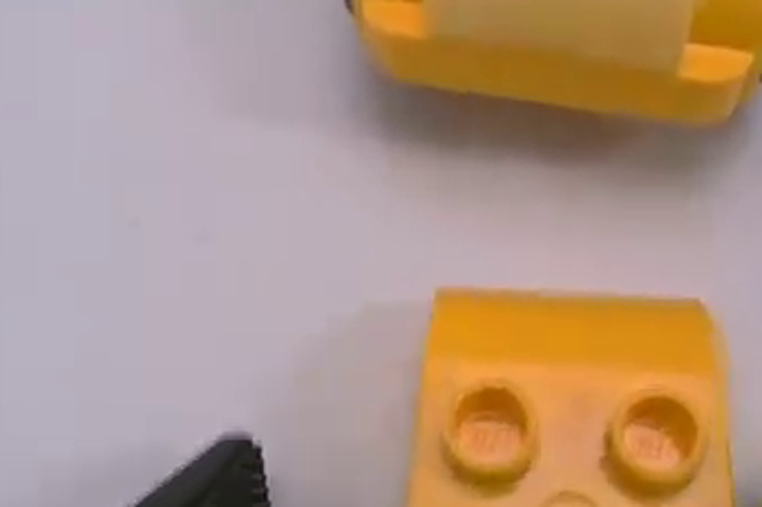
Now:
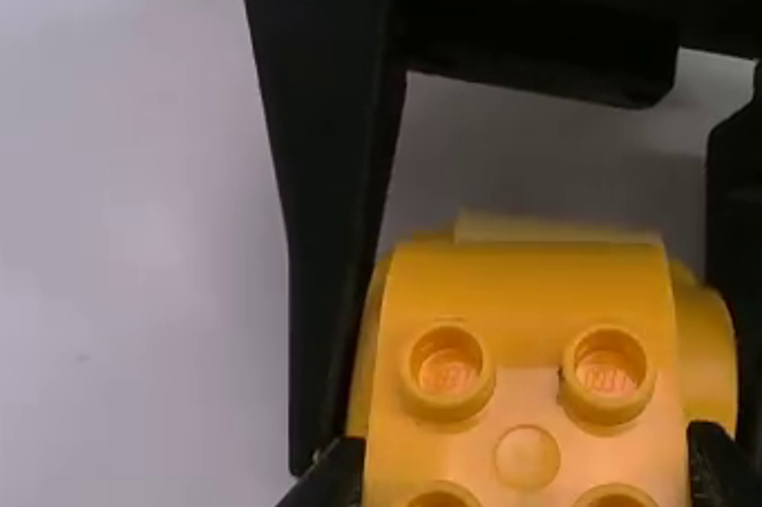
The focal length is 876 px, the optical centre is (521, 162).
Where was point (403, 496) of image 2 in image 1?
moved
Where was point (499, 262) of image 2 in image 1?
moved
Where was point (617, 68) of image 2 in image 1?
out of view
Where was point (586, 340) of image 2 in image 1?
moved
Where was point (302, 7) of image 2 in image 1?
out of view
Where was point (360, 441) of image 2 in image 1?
on the gripper
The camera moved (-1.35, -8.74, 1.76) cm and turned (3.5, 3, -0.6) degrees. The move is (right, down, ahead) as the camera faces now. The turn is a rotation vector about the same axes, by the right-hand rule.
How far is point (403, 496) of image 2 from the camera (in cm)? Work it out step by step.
Match in image 1: it moved, so can't triangulate
Depth ≈ 7.9 cm
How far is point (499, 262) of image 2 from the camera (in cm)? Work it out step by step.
Match in image 1: it moved, so can't triangulate
Depth ≈ 9.9 cm
